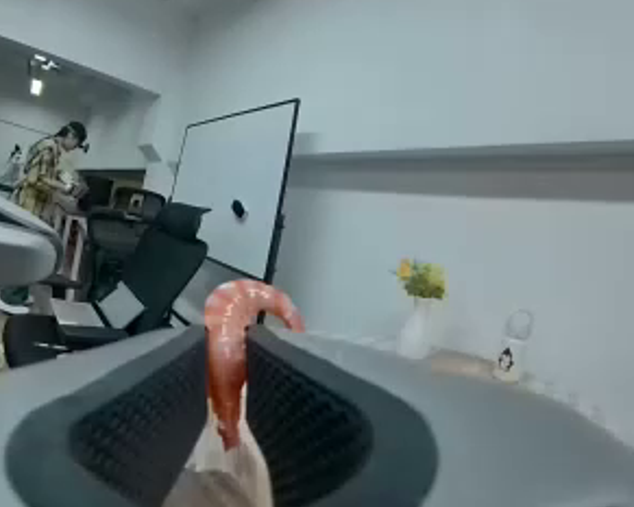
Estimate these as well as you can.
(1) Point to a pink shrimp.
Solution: (232, 349)
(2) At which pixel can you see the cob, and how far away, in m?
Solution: not in this picture
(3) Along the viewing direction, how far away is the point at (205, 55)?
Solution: 2.42 m
